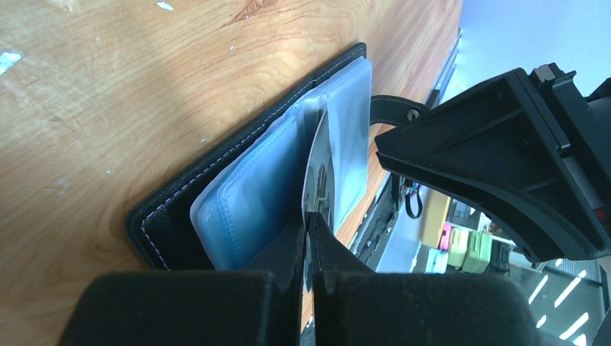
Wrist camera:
Query: Say which is nearer to the lens: the spot at pixel [16, 319] or the silver-grey card seen at [318, 169].
Result: the spot at pixel [16, 319]
Query: Say which is nearer to the lens: the spot at pixel [247, 246] or the spot at pixel [568, 160].
Result: the spot at pixel [247, 246]
Query: Say which is nearer to the lens: the spot at pixel [104, 118] or the spot at pixel [324, 230].
Result: the spot at pixel [104, 118]
Query: Say which is nearer to the lens: the spot at pixel [570, 299] or the spot at pixel [292, 41].
Result: the spot at pixel [292, 41]
Query: Straight-line distance, the spot at pixel [104, 118] to the silver-grey card seen at [318, 169]? In centimeters, please.
Result: 8.7 cm
